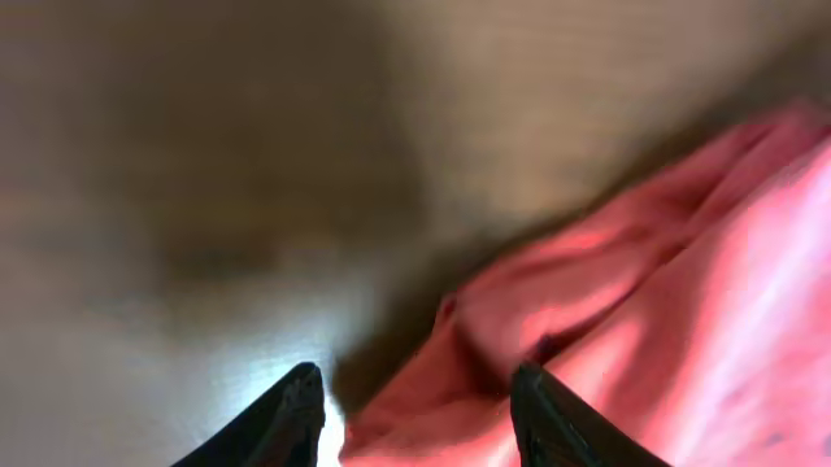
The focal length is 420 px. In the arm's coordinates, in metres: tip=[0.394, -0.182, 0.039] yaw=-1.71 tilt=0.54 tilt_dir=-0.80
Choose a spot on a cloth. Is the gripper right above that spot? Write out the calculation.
Cloth: pixel (665, 304)
Where the gripper would land: (368, 333)
Offset right in the image ≈ 0.103 m
Offset up in the image ≈ 0.007 m
Image right, in the arm's axes = (cos(yaw), sin(yaw)) = (cos(-1.71), sin(-1.71)) = (-0.139, -0.990)
Image up, in the arm's axes = (-sin(yaw), cos(yaw)) = (0.990, -0.139)
Move = offset right × image right + offset up × image up = 0.103 × (-0.139, -0.990) + 0.007 × (0.990, -0.139) = (-0.007, -0.103) m
Goal = tip + move = (0.394, -0.182) + (-0.007, -0.103) = (0.387, -0.285) m
Length of the move = √((-0.007)² + (-0.103)²) = 0.103 m
Lined up (within 0.02 m)? 0.103 ≥ 0.02, so no
